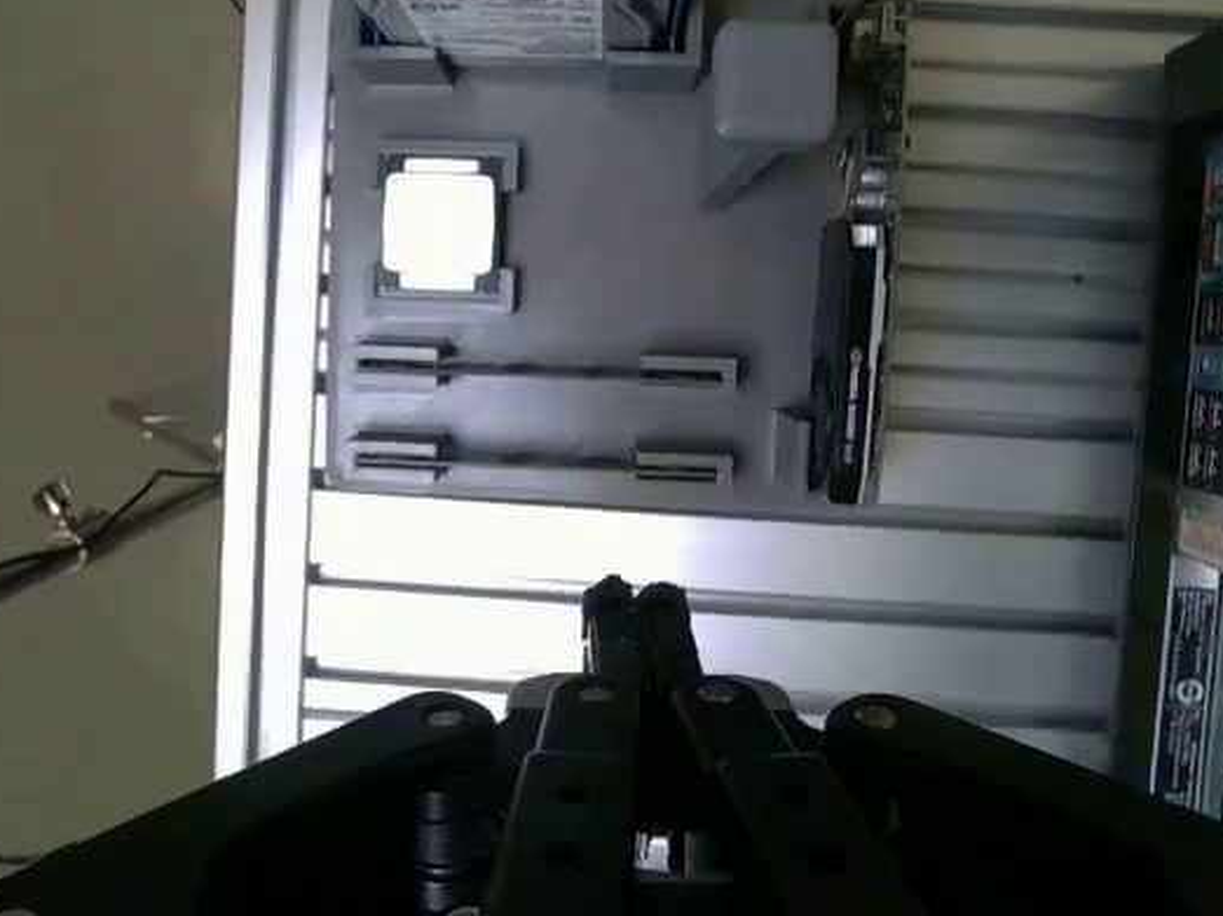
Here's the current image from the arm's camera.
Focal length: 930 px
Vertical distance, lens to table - 36.8 cm
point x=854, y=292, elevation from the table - 8.2 cm
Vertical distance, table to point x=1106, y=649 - 0.0 cm
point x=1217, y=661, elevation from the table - 1.6 cm
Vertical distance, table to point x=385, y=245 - 2.3 cm
